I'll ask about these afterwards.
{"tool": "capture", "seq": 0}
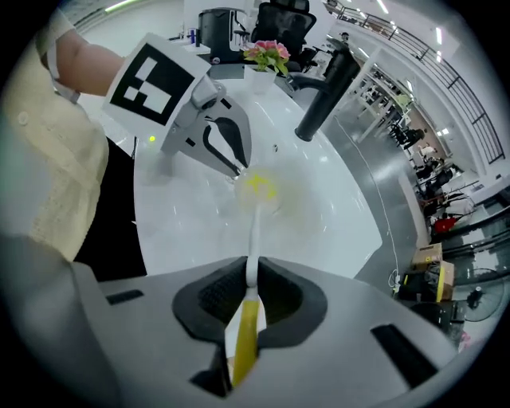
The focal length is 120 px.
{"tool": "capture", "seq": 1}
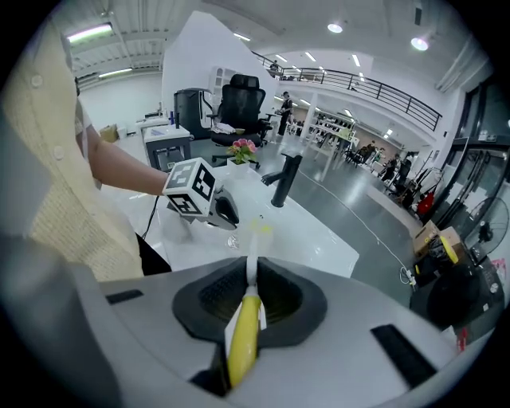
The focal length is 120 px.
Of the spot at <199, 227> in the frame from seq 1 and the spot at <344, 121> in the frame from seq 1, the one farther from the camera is the spot at <344, 121> in the frame from seq 1.
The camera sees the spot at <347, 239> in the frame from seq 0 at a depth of 18.3 cm.
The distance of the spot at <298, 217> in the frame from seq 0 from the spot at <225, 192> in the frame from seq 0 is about 12.5 cm.
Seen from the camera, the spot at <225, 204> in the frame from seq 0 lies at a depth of 17.5 cm.
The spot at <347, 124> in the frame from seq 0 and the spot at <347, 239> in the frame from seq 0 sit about 221.7 cm from each other.
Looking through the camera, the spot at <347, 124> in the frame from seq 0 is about 144.3 cm away.
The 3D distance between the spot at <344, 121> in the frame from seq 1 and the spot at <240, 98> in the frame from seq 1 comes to 534.4 cm.
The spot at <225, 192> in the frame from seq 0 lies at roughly 18.2 cm from the camera.
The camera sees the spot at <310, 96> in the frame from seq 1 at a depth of 410.7 cm.
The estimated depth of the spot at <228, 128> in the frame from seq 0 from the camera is 15.8 cm.
